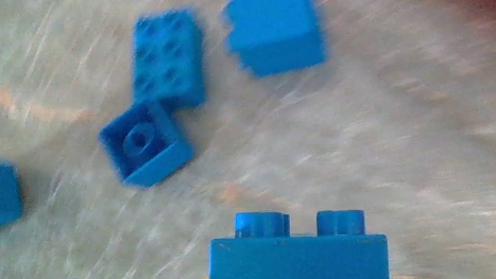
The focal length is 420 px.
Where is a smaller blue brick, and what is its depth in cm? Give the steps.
Pixel: (147, 146)
Edges: (125, 113), (166, 177)
Size in pixels = √((166 − 125)² + (177 − 113)²) = 76 px
Physical size ≈ 3.7 cm
Depth = focal length × physical size / size in pixels = 420 × 3.7 / 76 = 20.4 cm
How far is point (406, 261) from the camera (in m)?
0.176
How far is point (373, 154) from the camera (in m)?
0.192
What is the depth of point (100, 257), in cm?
20.8
